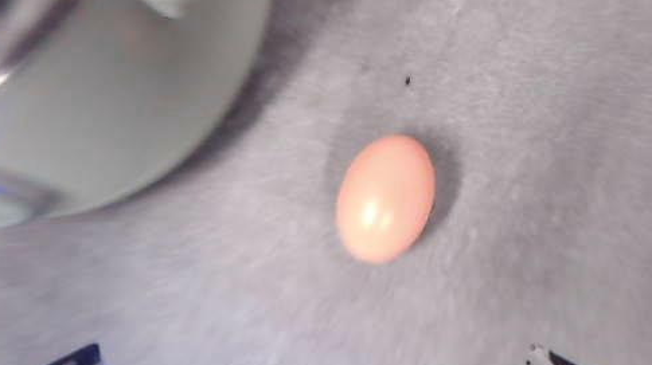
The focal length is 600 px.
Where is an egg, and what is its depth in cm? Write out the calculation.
Location: (387, 199)
Endpoints: (365, 260), (407, 135)
Size in the image = √((407 − 365)² + (260 − 135)²) = 132 px
Real size ≈ 6.1 cm
Depth = focal length × real size / size in the image = 600 × 6.1 / 132 = 27.7 cm
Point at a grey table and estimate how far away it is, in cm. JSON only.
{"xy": [577, 112], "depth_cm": 28.8}
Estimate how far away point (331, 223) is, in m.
0.312
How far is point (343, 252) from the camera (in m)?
0.308
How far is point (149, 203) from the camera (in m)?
0.340
